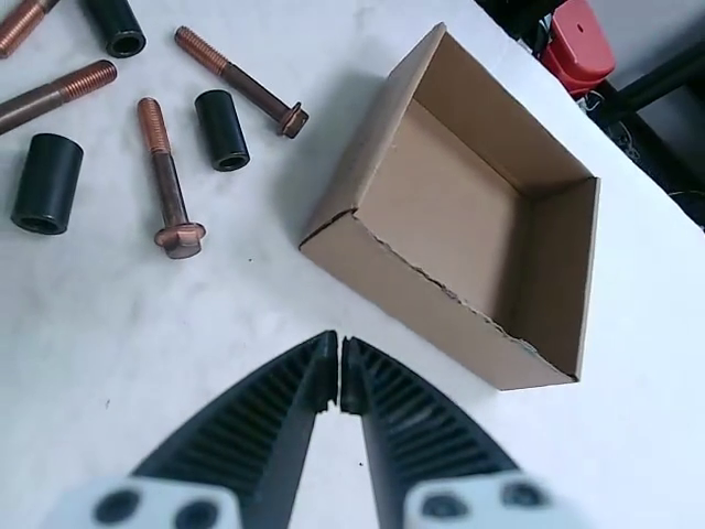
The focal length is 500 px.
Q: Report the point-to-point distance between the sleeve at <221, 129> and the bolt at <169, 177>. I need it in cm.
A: ~3.3 centimetres
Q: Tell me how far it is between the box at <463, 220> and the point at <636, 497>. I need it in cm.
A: ~22.1 centimetres
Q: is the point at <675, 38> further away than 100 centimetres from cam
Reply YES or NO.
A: YES
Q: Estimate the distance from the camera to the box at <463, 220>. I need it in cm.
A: ~31.4 centimetres
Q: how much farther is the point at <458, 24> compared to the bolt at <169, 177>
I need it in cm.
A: ~17.2 centimetres
